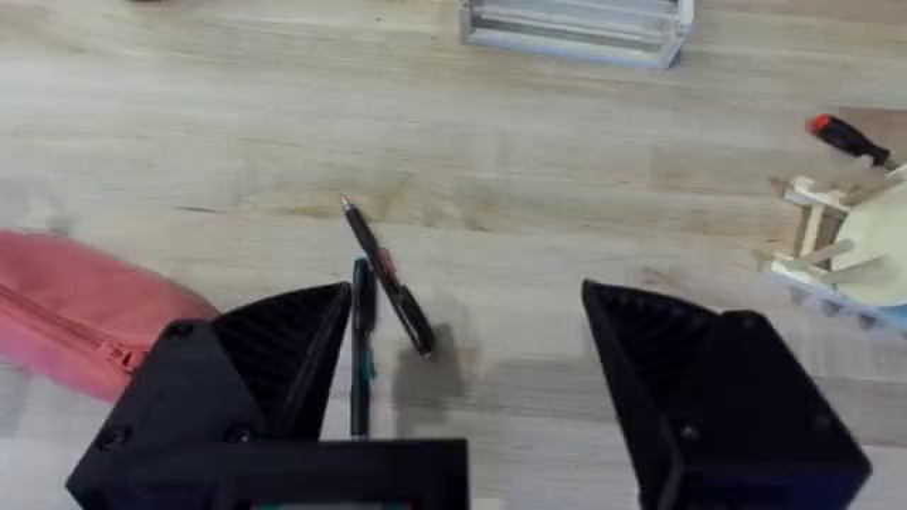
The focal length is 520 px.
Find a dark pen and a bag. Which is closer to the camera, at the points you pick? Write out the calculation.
Dark pen: at (414, 320), depth ≈ 38.0 cm
Bag: at (89, 306), depth ≈ 32.1 cm
Compare the depths: 32.1 < 38.0
Closer to the camera: bag
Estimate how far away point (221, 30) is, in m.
0.46
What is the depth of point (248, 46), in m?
0.46
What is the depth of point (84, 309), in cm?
31.8
